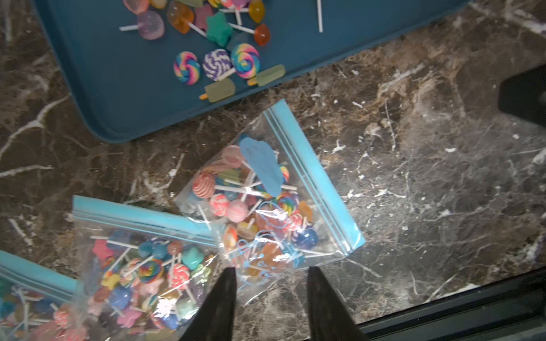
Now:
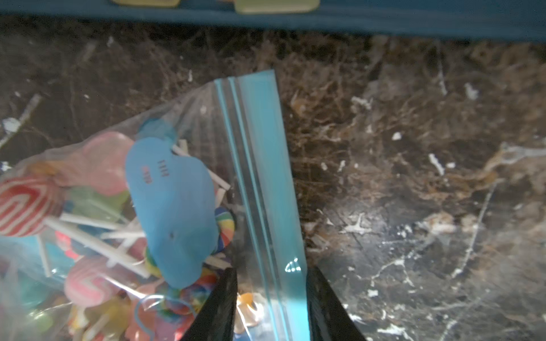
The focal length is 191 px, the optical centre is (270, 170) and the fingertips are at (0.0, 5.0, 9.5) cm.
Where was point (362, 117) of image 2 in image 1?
[318, 101]
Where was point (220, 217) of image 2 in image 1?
[277, 168]
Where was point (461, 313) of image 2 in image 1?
[408, 167]
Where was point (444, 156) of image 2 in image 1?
[359, 100]
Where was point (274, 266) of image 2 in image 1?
[312, 183]
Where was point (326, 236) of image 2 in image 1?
[327, 158]
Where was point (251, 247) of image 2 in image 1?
[298, 177]
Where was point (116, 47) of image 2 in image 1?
[212, 119]
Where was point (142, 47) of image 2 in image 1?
[222, 114]
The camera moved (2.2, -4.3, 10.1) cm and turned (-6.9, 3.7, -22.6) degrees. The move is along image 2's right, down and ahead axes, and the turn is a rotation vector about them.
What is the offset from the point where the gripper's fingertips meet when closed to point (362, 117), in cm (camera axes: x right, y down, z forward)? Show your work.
Match in image 1: (318, 101)
Lens distortion: small, but non-square pixels can throw off triangulation
Depth ≈ 7.8 cm
Right of the camera ≈ 3.8 cm
Down from the camera ≈ -2.0 cm
Offset = (right, down, depth) - fingertips = (3.8, -2.0, 7.8) - (0.0, 5.0, 9.5) = (3.8, -7.0, -1.7) cm
Between the fingers? no
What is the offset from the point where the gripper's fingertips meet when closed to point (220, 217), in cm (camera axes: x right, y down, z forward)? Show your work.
Match in image 1: (277, 168)
Lens distortion: small
Corrected for the turn = (277, 168) rotated by (6.9, -3.7, 22.6) degrees = (270, 146)
Disparity in y = 146 - 217 = -71 px
Pixels from centre = 146 - 170 = -24 px
Depth = (focal length × move down - pixels from centre × move ahead) / disparity = (191 × (-4.3) - (-24) × 10.1) / (-71) = (-821.3 - (-242.4)) / (-71) = -578.9 / (-71) = 8.2 cm
Right of the camera = (x - centre x) × depth / focal length = (220 - 270) × 8.2 / 191 = -2.1 cm
Down from the camera = (y - centre y) × depth / focal length = (217 - 170) × 8.2 / 191 = 2.0 cm
Offset = (right, down, depth) - fingertips = (-2.1, 2.0, 8.2) - (0.0, 5.0, 9.5) = (-2.1, -3.0, -1.3) cm
Between the fingers? no
